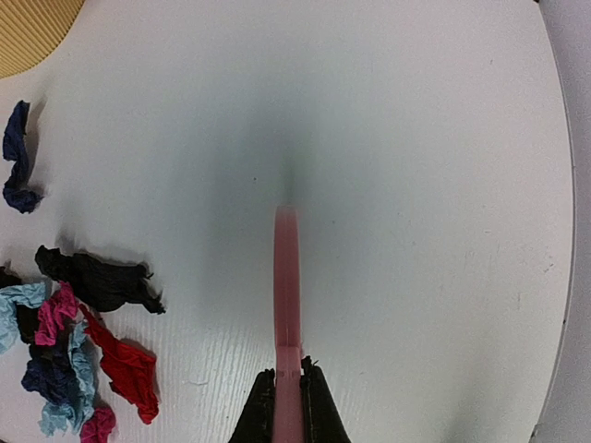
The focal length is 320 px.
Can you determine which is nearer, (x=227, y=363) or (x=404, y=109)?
(x=227, y=363)

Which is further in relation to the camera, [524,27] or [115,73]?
[524,27]

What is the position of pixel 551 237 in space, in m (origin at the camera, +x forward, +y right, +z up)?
(0.265, 0.287, -0.017)

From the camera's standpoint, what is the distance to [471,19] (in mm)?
284

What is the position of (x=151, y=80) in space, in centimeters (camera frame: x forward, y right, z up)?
(23.5, -11.7, 12.0)

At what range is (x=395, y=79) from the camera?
25.9 centimetres

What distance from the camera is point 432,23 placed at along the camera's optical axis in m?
0.27

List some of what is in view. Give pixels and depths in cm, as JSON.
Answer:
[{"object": "brush", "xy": [286, 277], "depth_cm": 23.2}]

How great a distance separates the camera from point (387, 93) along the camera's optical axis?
25.6cm

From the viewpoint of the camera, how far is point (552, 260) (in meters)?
0.26

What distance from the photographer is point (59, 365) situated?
0.591 ft

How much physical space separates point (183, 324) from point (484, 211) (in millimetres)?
276

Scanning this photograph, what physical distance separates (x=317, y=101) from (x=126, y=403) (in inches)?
11.65

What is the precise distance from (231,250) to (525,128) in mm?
333

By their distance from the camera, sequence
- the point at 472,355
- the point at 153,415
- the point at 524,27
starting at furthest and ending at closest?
the point at 524,27 → the point at 472,355 → the point at 153,415

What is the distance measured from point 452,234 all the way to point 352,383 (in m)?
0.15

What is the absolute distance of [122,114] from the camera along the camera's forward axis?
23.0 centimetres

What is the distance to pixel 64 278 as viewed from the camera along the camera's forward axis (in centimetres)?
19.6
